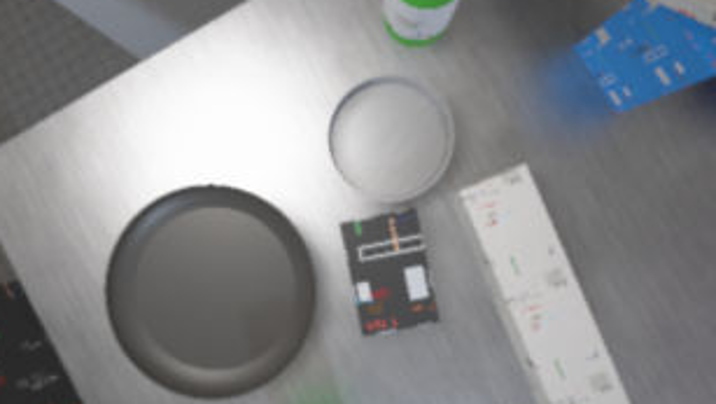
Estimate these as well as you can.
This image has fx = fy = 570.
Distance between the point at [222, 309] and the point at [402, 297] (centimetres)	11.4
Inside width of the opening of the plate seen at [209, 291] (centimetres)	13.2
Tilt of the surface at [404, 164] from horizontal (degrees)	0
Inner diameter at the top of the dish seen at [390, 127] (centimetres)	7.4
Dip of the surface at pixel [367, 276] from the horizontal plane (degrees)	0
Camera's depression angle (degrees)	89
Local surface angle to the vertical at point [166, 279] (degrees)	90
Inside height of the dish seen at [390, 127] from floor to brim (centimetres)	1.7
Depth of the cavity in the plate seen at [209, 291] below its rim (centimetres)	1.2
